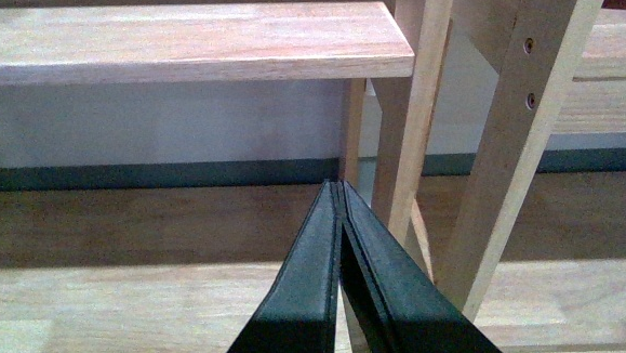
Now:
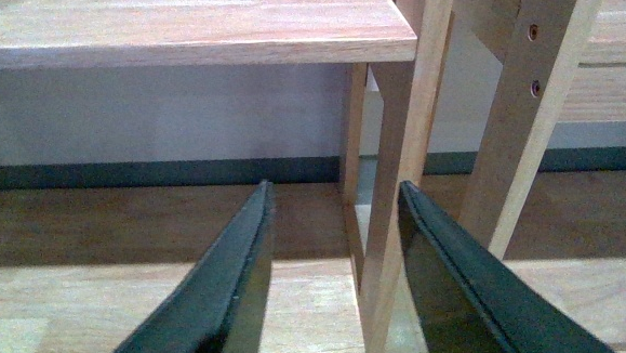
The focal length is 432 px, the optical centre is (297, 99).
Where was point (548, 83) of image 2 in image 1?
[543, 97]
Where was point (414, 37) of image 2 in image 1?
[411, 54]
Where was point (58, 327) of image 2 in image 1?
[63, 328]
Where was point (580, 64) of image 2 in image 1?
[573, 78]
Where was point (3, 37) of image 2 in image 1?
[9, 53]
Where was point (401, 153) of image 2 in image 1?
[399, 164]
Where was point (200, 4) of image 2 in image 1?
[201, 18]
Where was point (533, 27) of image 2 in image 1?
[529, 41]
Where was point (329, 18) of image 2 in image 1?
[328, 33]
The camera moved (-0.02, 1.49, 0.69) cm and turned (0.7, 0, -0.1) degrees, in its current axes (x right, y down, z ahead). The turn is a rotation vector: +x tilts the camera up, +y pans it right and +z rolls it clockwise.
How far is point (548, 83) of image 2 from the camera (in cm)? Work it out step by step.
Match in image 1: (543, 97)
Lens distortion: small
Without the rotation = (543, 97) rotated by (-0.7, 0, 0.1) degrees = (543, 103)
Disparity in y = 103 − 83 = 20 px
Pixels from centre = 103 − 99 = 4 px
Depth = (focal length × move down − pixels from centre × move ahead) ÷ disparity = (432 × 1.49 − 4 × 0.69) ÷ 20 = (643.68 − 2.76) ÷ 20 = 640.92 ÷ 20 = 32.0 cm
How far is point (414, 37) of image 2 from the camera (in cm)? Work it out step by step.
Match in image 1: (411, 54)
Lens distortion: small
Without the rotation = (411, 54) rotated by (-0.7, 0, 0.1) degrees = (411, 60)
Disparity in y = 60 − 37 = 23 px
Pixels from centre = 60 − 99 = -39 px
Depth = (focal length × move down − pixels from centre × move ahead) ÷ disparity = (432 × 1.49 − (-39) × 0.69) ÷ 23 = (643.68 − (-26.91)) ÷ 23 = 670.59 ÷ 23 = 29.2 cm
